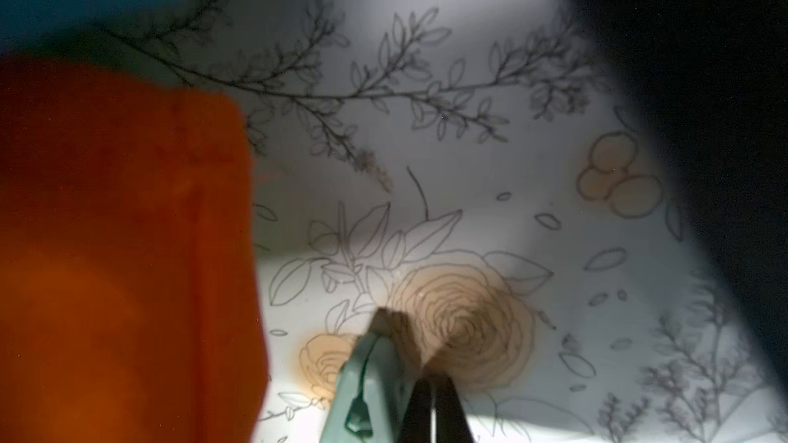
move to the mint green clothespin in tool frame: 0.015 metres left; 0.011 metres up; 0.006 metres back
